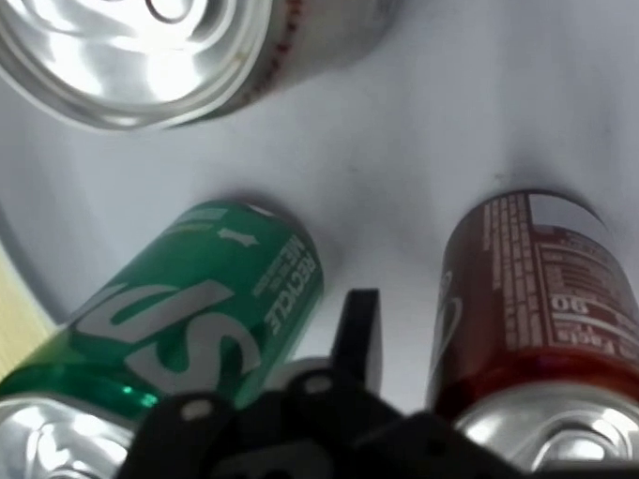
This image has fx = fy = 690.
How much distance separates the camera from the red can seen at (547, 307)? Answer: 5.8 in.
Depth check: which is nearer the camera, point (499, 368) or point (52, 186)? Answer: Point (499, 368).
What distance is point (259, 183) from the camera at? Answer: 9.3 in.
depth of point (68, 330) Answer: 6.8 in.
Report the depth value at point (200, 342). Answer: 7.0 in.
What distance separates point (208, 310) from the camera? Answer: 7.3 in.
